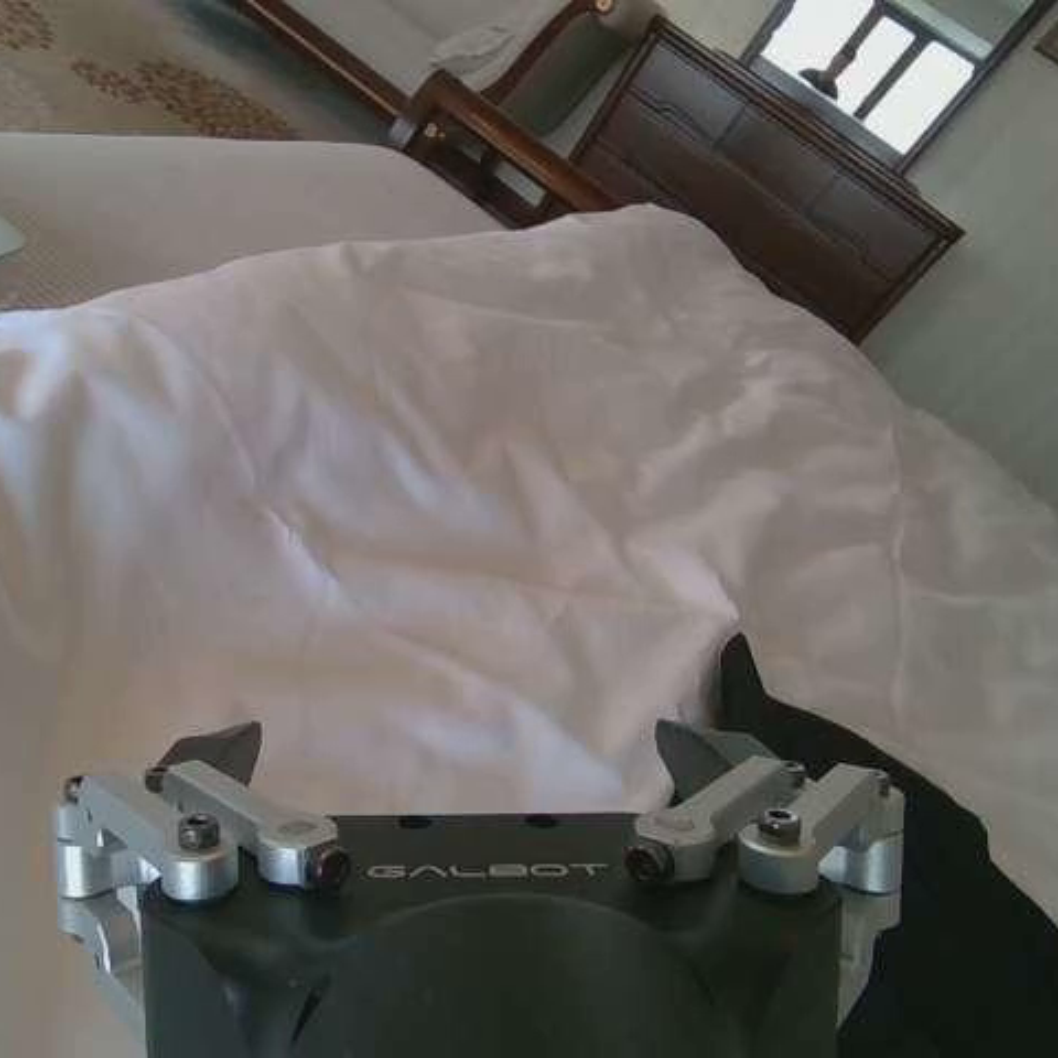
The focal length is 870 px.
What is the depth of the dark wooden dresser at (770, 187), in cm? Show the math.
Real size ≈ 108.7 cm
Edge pixels: (615, 91), (918, 279)
Size in the image = sqrt((918 - 615)^2 + (279 - 91)^2) = 357 px
Distance from the camera = focal length * real size / size in the image = 870 * 108.7 / 357 = 264.9 cm
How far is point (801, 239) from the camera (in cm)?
265.1
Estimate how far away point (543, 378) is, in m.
0.605
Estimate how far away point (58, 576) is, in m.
0.274
